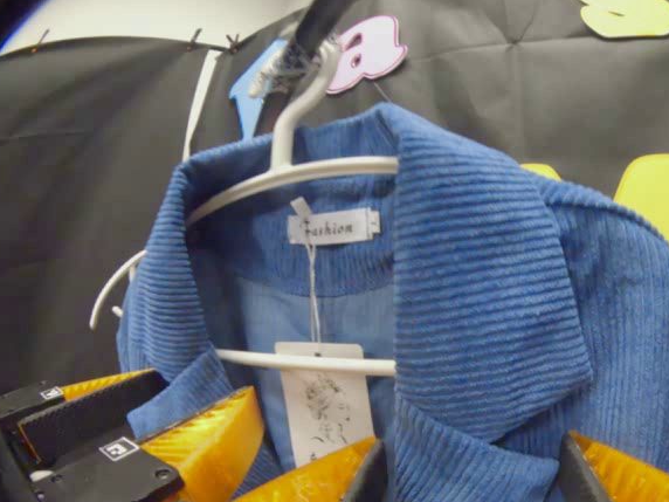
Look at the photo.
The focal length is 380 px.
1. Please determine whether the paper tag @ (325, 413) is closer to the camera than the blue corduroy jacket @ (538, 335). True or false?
false
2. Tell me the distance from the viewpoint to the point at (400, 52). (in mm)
Estimated at 718 mm.
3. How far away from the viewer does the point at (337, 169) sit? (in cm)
Roughly 17 cm.
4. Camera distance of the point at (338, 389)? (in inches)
The camera is 7 in from the point at (338, 389).
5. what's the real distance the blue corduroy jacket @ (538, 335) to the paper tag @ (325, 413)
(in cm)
About 13 cm.
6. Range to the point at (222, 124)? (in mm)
Around 1047 mm.
